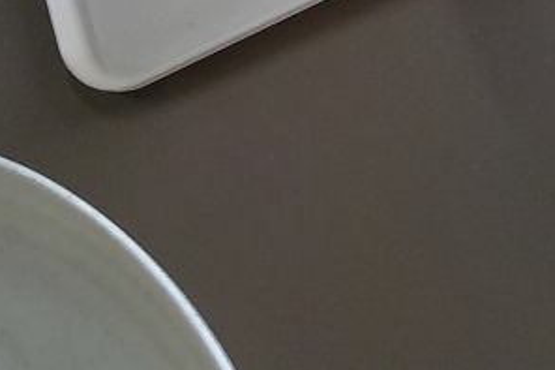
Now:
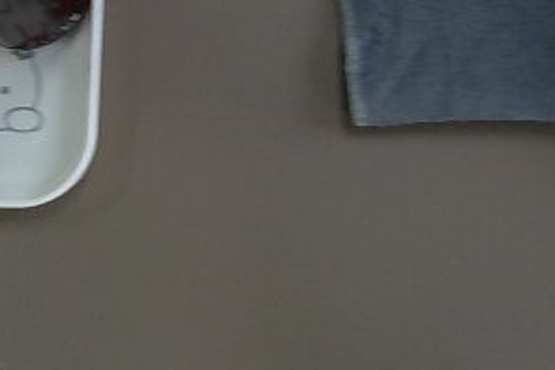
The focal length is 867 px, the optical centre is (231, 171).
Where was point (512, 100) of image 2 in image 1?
out of view
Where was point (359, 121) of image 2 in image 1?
out of view
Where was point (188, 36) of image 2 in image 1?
out of view
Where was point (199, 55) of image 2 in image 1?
out of view
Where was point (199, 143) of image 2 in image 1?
out of view
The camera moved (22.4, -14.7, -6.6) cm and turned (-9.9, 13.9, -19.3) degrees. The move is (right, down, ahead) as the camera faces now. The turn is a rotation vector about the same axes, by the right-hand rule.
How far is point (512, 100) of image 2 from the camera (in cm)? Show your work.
In image 1: out of view, so can't triangulate
Estimated depth ≈ 37.7 cm
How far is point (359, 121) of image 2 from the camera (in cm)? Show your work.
In image 1: out of view, so can't triangulate
Estimated depth ≈ 38.7 cm
